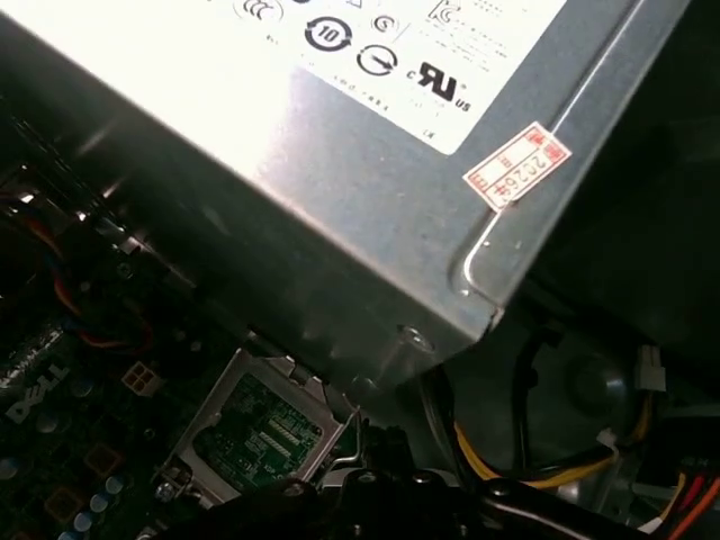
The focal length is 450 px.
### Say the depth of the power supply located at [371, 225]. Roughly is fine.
approx. 5 centimetres

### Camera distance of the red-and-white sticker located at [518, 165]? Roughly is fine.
approx. 6 centimetres

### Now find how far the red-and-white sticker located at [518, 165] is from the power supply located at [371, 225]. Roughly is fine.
approx. 2 centimetres

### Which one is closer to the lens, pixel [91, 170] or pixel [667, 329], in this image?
pixel [91, 170]

